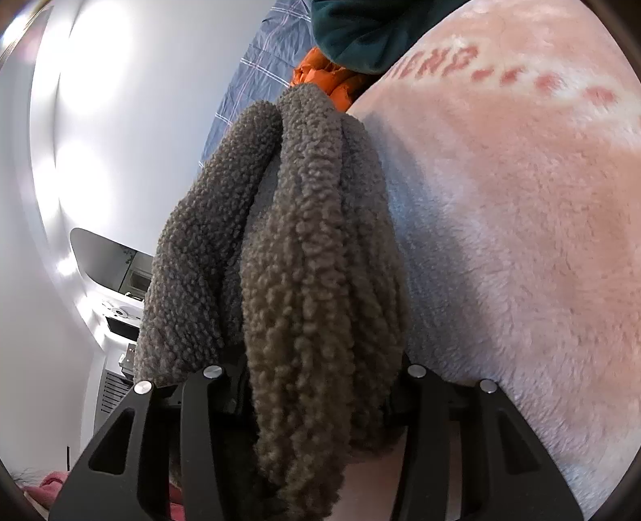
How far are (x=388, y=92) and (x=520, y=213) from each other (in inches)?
7.20

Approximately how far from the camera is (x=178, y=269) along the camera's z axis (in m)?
0.10

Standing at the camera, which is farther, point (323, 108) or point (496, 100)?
point (323, 108)

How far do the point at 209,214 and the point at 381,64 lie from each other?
272mm

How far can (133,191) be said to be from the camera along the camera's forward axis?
141.3cm

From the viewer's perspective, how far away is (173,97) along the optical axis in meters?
1.01

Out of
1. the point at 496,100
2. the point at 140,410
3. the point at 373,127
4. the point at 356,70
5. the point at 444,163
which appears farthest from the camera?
the point at 356,70

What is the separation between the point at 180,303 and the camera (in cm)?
9.7

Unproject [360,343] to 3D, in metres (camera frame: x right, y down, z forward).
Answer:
(0.013, 0.027, 0.079)

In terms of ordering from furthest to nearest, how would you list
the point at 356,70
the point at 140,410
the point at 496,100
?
the point at 356,70
the point at 496,100
the point at 140,410

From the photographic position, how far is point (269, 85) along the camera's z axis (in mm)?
926

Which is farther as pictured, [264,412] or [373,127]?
[373,127]

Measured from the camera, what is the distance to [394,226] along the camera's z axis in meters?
0.14

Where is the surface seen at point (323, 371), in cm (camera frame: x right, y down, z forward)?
(0.1, 3.2, 6.7)

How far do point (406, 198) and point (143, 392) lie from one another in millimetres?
156

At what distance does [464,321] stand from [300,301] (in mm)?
65

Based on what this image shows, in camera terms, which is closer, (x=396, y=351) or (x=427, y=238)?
(x=396, y=351)

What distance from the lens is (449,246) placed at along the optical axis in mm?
99

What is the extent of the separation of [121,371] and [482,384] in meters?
5.43

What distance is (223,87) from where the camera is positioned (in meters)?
1.01

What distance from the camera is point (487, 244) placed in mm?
80

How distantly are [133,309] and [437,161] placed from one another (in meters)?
3.83

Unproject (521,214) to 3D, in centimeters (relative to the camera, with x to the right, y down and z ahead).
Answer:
(7.1, -1.6, 6.6)
